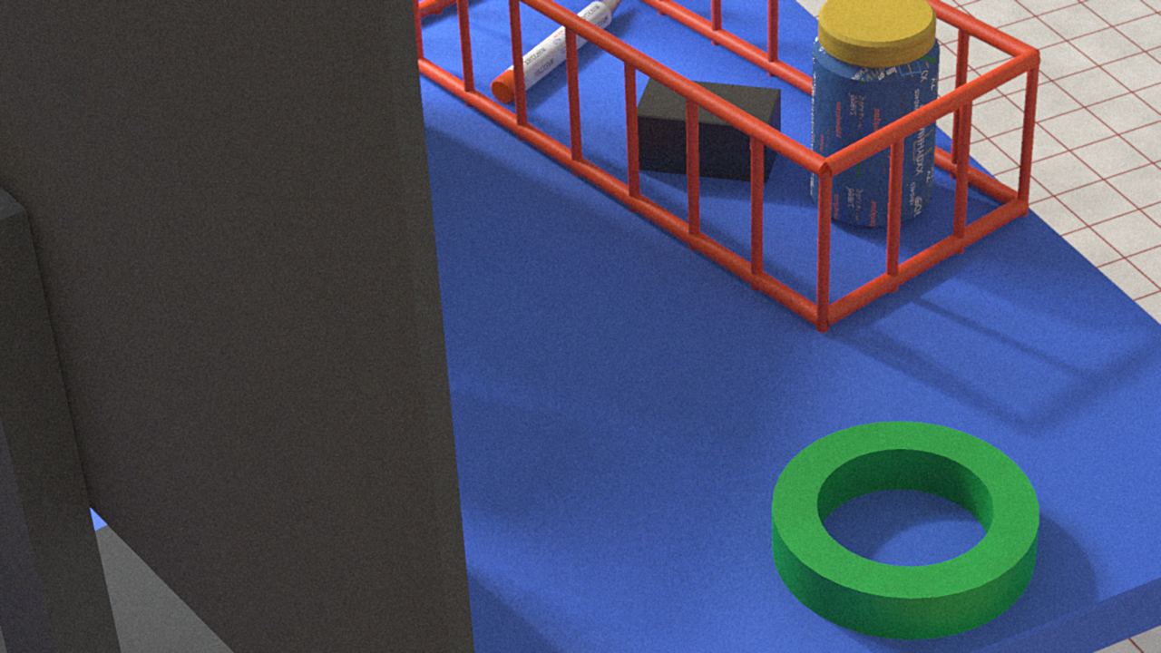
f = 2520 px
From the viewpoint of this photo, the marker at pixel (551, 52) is 1.42 m away.
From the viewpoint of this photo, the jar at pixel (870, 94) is 1.24 m away.
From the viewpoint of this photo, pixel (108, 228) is 0.79 m away.
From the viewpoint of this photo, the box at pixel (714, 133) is 1.32 m away.
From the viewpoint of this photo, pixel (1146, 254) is 2.39 m away.
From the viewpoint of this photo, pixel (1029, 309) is 1.23 m away.
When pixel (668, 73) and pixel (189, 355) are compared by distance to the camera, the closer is pixel (189, 355).
